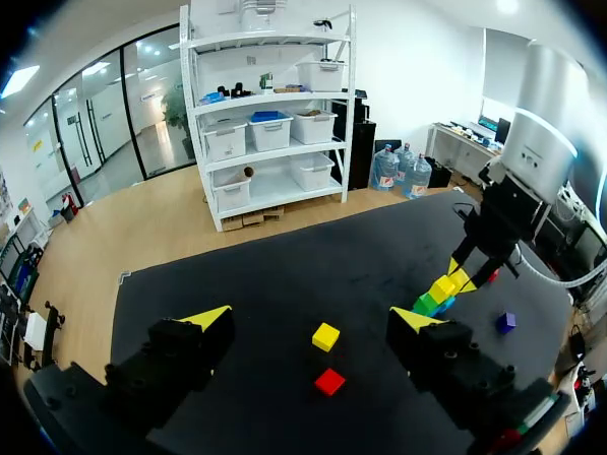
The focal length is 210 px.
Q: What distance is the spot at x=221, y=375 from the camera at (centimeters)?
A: 25.3 cm
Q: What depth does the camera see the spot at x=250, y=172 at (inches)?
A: 56.6 in
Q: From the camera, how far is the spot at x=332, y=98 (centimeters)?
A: 130.2 cm
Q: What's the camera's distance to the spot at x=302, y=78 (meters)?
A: 1.295 m
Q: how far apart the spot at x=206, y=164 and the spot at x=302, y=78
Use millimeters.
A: 924 mm
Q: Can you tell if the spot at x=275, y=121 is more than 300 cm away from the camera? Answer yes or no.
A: No
